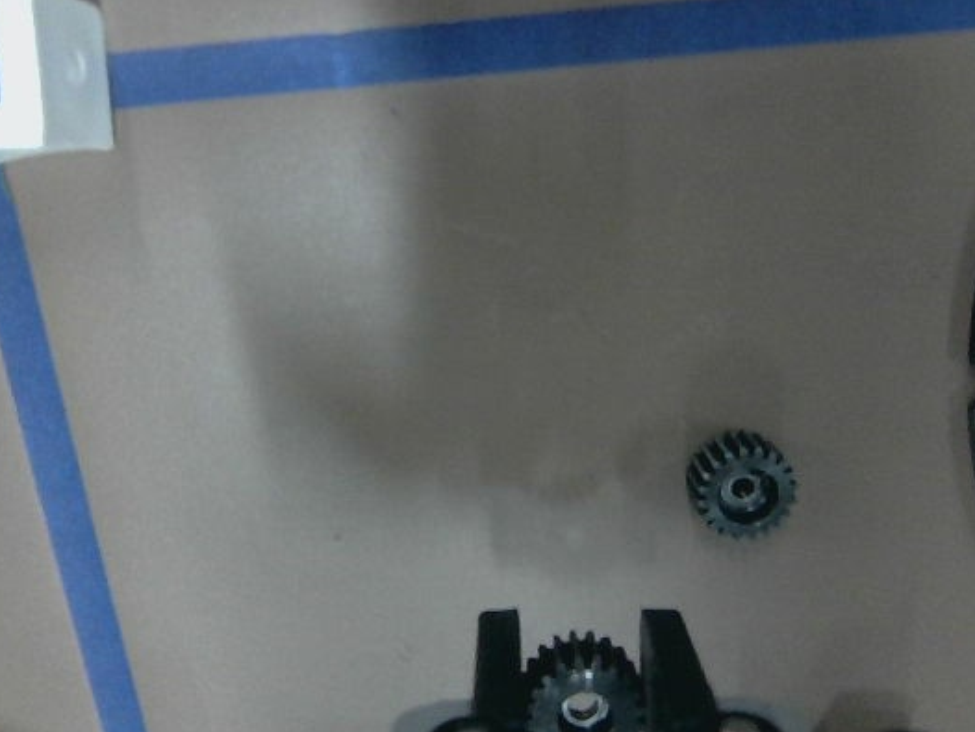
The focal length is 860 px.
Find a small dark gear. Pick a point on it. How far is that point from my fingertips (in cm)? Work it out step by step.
Where the fingertips would meet: at (579, 663), depth ≈ 16.0 cm
Small dark gear: at (740, 482), depth ≈ 18.8 cm
Ahead = object depth − fingertip depth = 18.8 − 16.0 = 2.8 cm
Right of the fingertips ≈ 3.7 cm
Down from the fingertips ≈ -3.0 cm
Total distance = √(ahead² + right² + down²) = √(2.8² + 3.7² + (-3.0)²) = 5.5 cm
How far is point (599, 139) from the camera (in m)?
0.169
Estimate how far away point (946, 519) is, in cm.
19.7
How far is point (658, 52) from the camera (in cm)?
16.5
